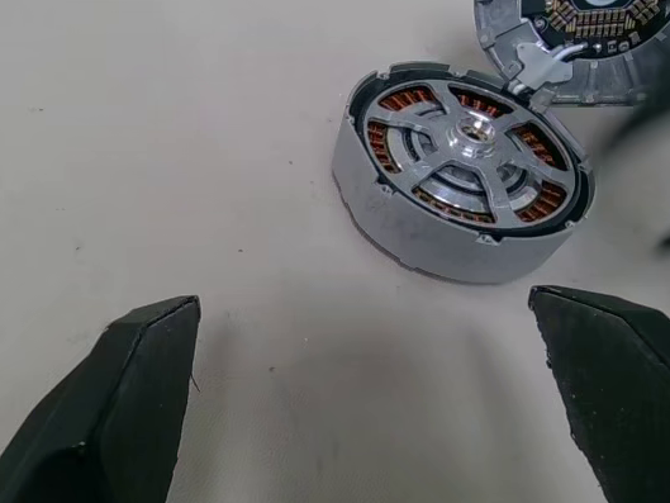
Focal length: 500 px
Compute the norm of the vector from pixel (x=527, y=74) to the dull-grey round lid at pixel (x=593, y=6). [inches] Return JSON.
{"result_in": 1.1}
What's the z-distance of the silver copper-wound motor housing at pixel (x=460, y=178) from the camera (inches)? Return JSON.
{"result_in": 6.4}
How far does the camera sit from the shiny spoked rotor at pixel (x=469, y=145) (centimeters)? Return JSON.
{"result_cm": 16.7}
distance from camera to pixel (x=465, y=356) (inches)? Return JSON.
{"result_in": 6.0}
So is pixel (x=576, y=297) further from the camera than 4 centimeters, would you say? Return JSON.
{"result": true}
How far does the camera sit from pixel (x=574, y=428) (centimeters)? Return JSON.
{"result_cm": 9.4}
